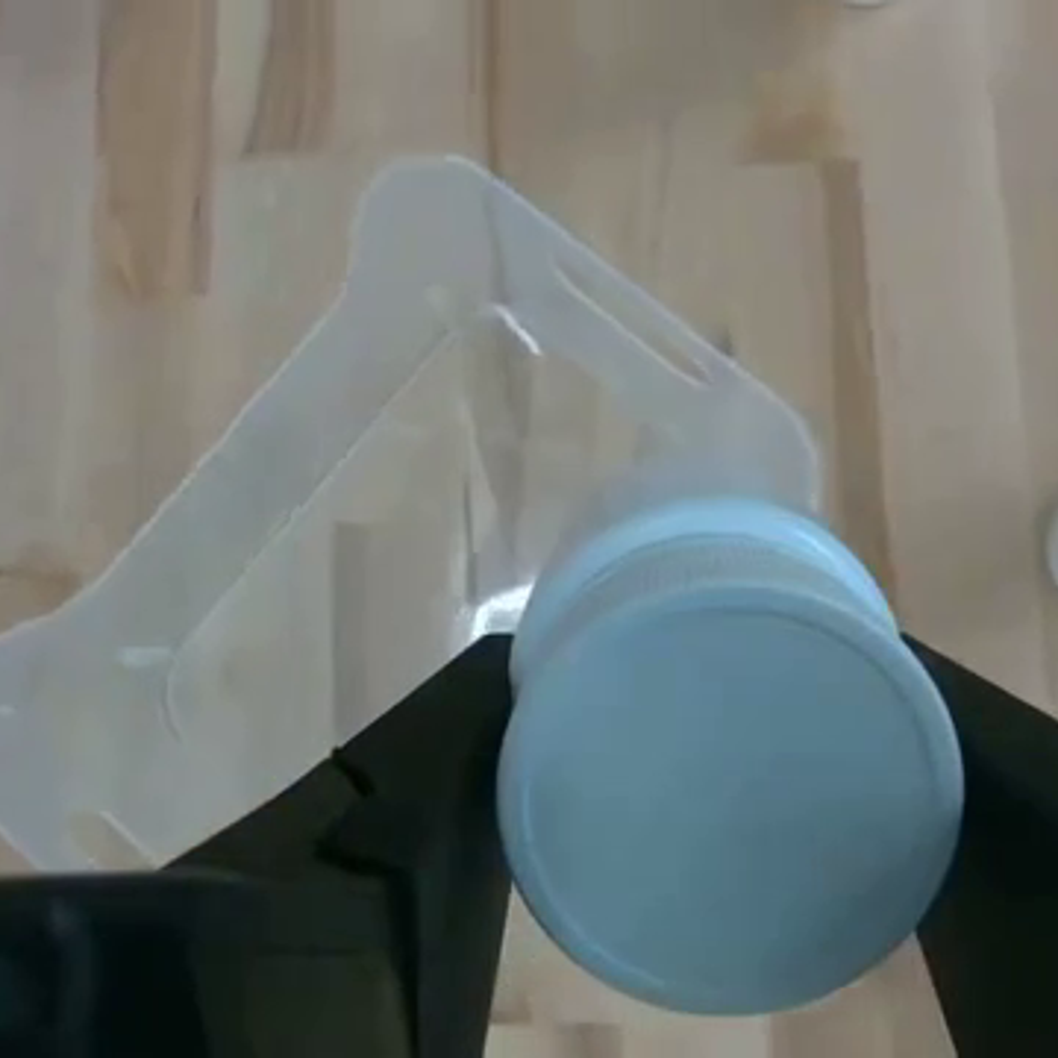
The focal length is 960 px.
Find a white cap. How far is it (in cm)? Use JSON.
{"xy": [730, 765], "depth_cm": 8.2}
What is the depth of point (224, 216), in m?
0.332
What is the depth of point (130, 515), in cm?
32.0
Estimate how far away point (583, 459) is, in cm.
31.0
